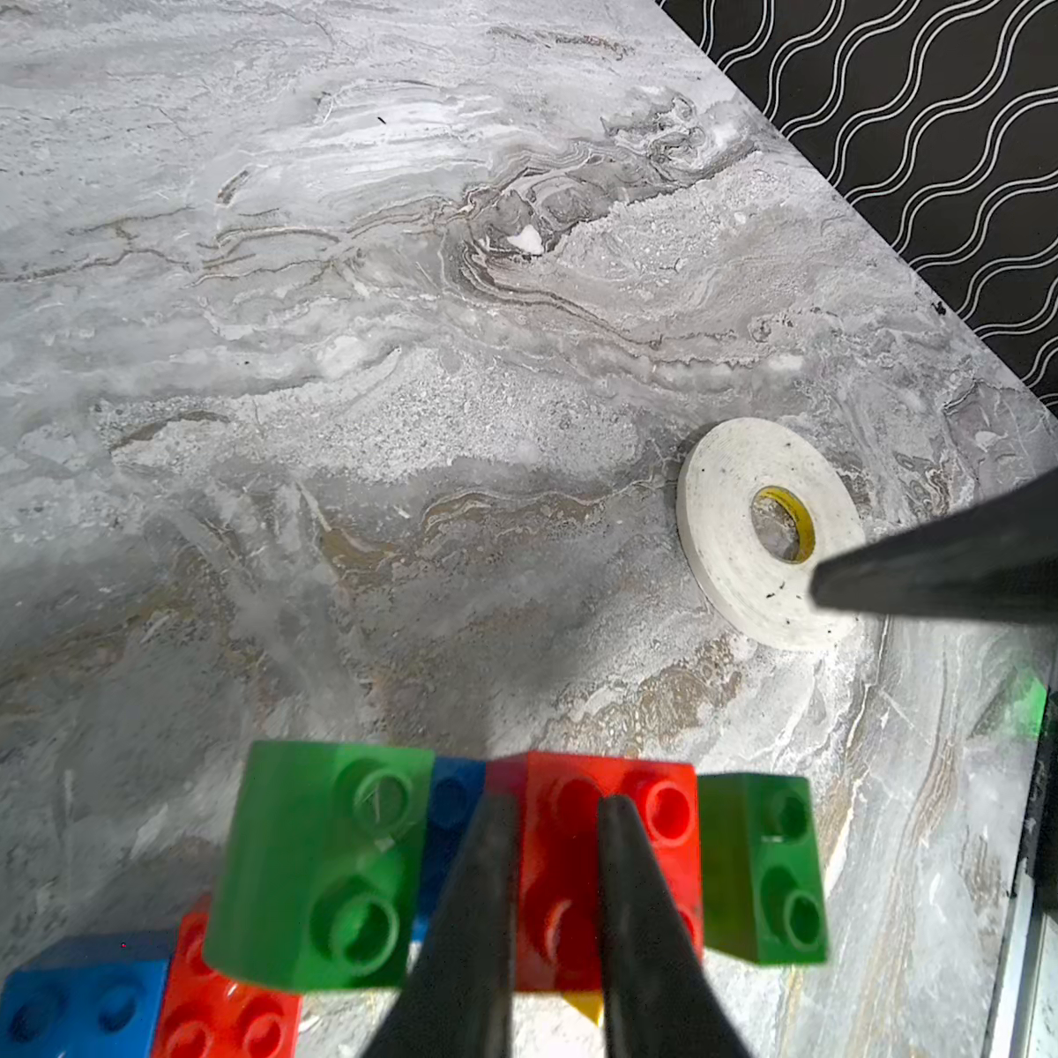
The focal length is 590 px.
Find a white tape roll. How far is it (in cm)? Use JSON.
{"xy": [750, 457], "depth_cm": 32.4}
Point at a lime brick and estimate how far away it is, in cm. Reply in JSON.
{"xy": [309, 927], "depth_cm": 8.3}
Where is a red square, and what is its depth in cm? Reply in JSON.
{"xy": [556, 784], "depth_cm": 9.4}
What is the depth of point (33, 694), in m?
0.180
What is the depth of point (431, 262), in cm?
30.1
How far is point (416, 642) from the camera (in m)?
0.230
